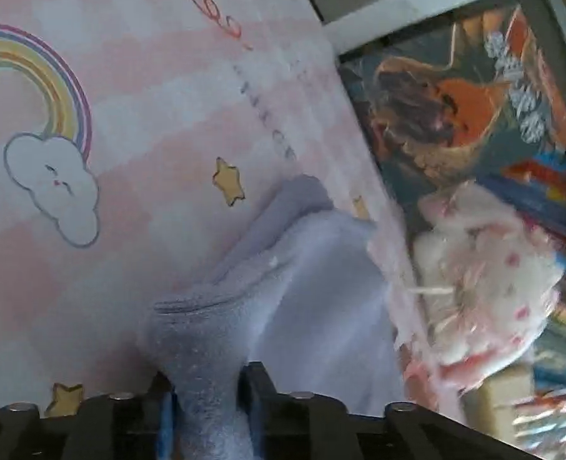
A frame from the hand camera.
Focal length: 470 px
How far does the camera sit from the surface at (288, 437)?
around 10 centimetres
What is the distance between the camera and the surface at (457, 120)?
around 46 centimetres
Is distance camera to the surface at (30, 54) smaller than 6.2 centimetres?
no
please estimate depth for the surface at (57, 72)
around 15 centimetres
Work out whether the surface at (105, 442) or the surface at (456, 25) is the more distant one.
the surface at (456, 25)
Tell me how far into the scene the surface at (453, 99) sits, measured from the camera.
around 46 centimetres
